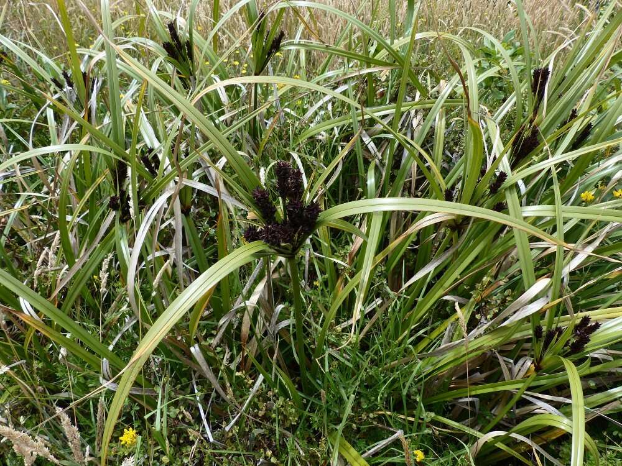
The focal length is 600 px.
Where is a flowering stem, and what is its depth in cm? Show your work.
Pixel: (298, 320)
Edges: (292, 257), (305, 391)
Apparent size = √((305 - 292)² + (391 - 257)²) = 135 px
Actual size ≈ 19.8 cm
Distance = focal length · actual size / apparent size = 600 · 19.8 / 135 = 88.0 cm
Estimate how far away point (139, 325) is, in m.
1.044
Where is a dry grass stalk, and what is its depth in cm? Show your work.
Pixel: (100, 423)
Edges: (97, 450), (102, 397)
Apparent size = √((102 - 97)² + (450 - 397)²) = 53 px
Actual size ≈ 8.0 cm
Distance = focal length · actual size / apparent size = 600 · 8.0 / 53 = 90.6 cm
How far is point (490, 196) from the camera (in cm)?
102.9
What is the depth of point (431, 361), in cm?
104.4
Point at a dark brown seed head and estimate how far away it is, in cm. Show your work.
Pixel: (288, 181)
Edges: (281, 160), (295, 198)
Apparent size = √((295 - 281)² + (198 - 160)²) = 40 px
Actual size ≈ 4.9 cm
Distance = focal length · actual size / apparent size = 600 · 4.9 / 40 = 73.5 cm
